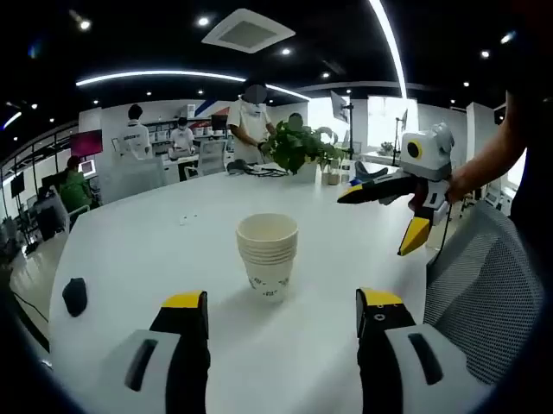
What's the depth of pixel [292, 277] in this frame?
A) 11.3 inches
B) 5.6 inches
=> A
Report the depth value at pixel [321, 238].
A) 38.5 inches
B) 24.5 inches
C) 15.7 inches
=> C
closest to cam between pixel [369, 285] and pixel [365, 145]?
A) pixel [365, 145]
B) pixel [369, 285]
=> B
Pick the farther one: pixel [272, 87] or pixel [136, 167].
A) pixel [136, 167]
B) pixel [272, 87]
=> B
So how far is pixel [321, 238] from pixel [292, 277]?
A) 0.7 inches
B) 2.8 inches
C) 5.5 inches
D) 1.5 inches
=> C
